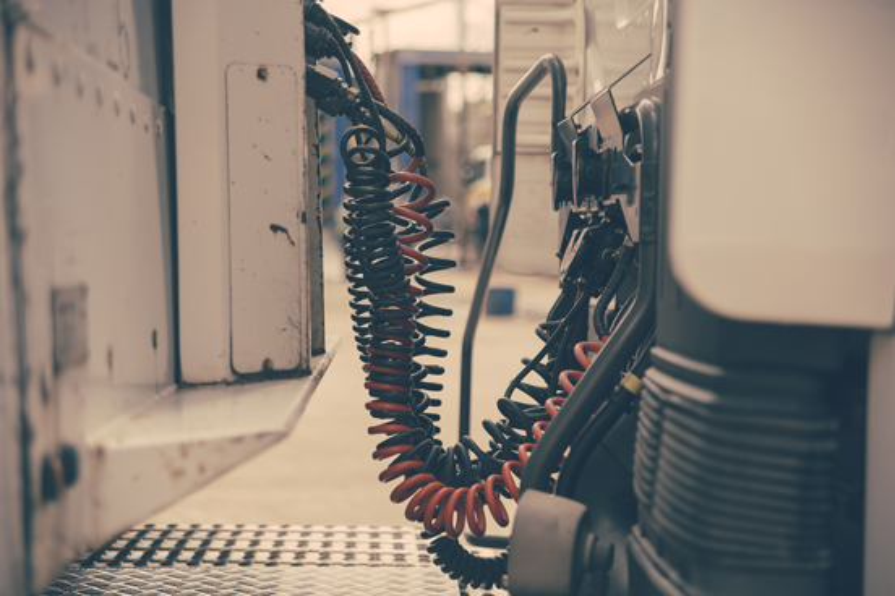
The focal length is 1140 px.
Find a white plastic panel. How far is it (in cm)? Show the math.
Position in the image: (266, 219)
Endpoints: (260, 67), (269, 368)
Apparent size = sqrt((269 - 260)**2 + (368 - 67)**2) = 301 px
True size ~ 34.2 cm
Distance = focal length * true size / apparent size = 1140 * 34.2 / 301 = 129.5 cm
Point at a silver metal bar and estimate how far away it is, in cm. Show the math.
Position in the image: (503, 206)
Endpoints: (461, 439), (548, 54)
Apparent size = sqrt((548 - 461)**2 + (439 - 54)**2) = 395 px
True size ~ 55.8 cm
Distance = focal length * true size / apparent size = 1140 * 55.8 / 395 = 161.0 cm
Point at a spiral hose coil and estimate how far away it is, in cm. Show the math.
Position in the image: (404, 339)
Endpoints: (351, 57), (492, 582)
Apparent size = sqrt((492 - 351)**2 + (582 - 57)**2) = 544 px
True size ~ 67.1 cm
Distance = focal length * true size / apparent size = 1140 * 67.1 / 544 = 140.6 cm
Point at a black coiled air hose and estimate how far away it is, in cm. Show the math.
Position in the image: (467, 564)
Endpoints: (428, 548), (501, 578)
Apparent size = sqrt((501 - 428)**2 + (578 - 548)**2) = 79 px
True size ~ 9.9 cm
Distance = focal length * true size / apparent size = 1140 * 9.9 / 79 = 142.9 cm
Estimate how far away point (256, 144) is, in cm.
127.8
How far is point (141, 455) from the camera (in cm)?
106.8
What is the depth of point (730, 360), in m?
0.99
